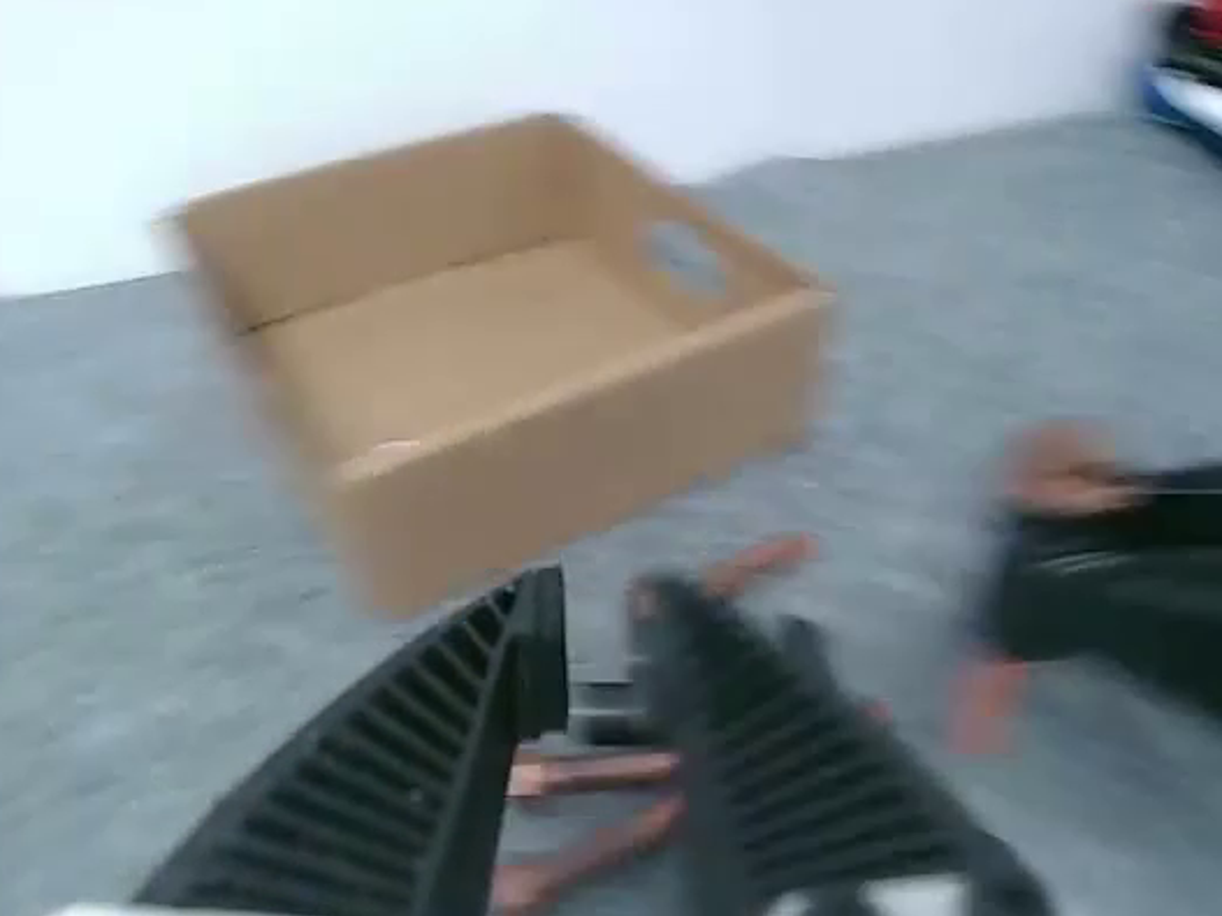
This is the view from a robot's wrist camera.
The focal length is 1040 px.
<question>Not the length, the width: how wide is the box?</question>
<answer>about 7.7 in</answer>
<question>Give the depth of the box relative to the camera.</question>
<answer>about 18.2 in</answer>
